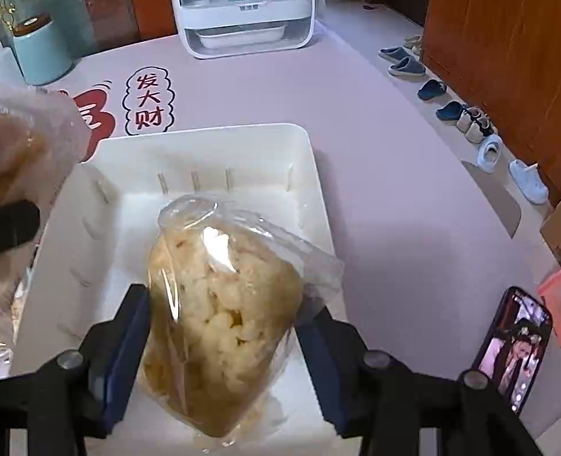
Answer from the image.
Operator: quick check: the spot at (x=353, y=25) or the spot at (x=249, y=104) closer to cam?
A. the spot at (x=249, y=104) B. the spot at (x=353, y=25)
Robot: A. the spot at (x=249, y=104)
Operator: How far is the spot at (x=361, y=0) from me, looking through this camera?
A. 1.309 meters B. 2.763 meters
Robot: B. 2.763 meters
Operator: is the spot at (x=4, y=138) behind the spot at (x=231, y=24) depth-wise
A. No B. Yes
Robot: A. No
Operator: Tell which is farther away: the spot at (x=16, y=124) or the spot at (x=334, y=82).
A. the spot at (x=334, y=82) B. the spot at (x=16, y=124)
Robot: A. the spot at (x=334, y=82)
